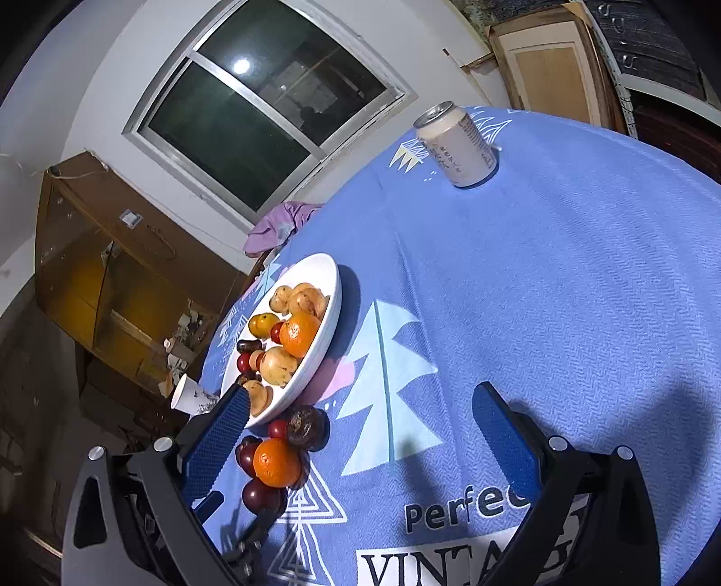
Operator: From this vantage point, how far off is the plate at column 331, row 311?
Robot: 26.6 cm.
Operator: How much farther into the scene does the point at column 270, row 267 lie than the loose orange at column 276, row 464?
Robot: 45.4 cm.
Operator: What is the depth value of the drink can at column 460, row 144?
Robot: 23.6 cm.
Operator: The point at column 394, row 212 is less than 20 cm from camera, true? Answer yes or no.
Robot: No.
Operator: What's the camera's distance to the point at column 556, row 227?
Robot: 16.4 cm.
